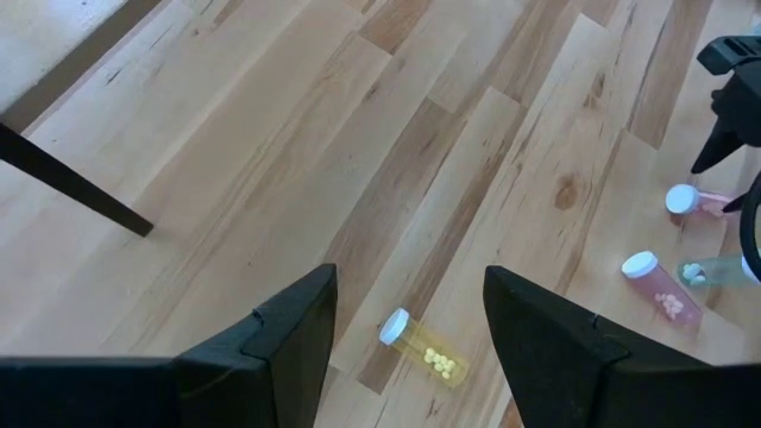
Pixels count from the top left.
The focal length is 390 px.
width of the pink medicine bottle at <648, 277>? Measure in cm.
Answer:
Roughly 2.5 centimetres.
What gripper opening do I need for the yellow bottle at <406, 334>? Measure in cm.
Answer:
Roughly 2.4 centimetres.
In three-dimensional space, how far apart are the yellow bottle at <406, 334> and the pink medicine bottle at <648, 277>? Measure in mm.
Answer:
Roughly 212 millimetres.
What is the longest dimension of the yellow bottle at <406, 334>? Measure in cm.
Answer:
Roughly 7.1 centimetres.
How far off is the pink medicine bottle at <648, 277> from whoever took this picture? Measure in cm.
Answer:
Roughly 32.1 centimetres.
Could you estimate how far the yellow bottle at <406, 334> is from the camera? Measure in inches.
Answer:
Roughly 11.2 inches.
